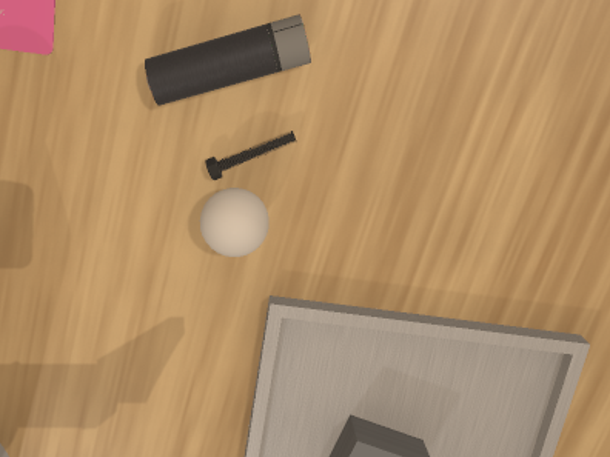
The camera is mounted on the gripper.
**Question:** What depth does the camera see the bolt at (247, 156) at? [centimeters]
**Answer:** Seen from the camera, the bolt at (247, 156) lies at a depth of 32.7cm.

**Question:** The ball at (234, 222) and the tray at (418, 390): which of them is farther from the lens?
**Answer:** When the ball at (234, 222) and the tray at (418, 390) are compared by camera distance, the farther is the tray.

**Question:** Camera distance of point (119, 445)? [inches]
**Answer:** Looking through the camera, point (119, 445) is about 14.7in away.

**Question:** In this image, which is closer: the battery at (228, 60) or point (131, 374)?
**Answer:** When the battery at (228, 60) and point (131, 374) are compared by distance to the camera, the closer is the battery at (228, 60).

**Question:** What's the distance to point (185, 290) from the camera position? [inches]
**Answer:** Point (185, 290) appears at a camera distance of 13.8in.

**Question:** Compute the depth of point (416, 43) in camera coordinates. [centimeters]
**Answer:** Point (416, 43) lies at roughly 32.6cm from the camera.

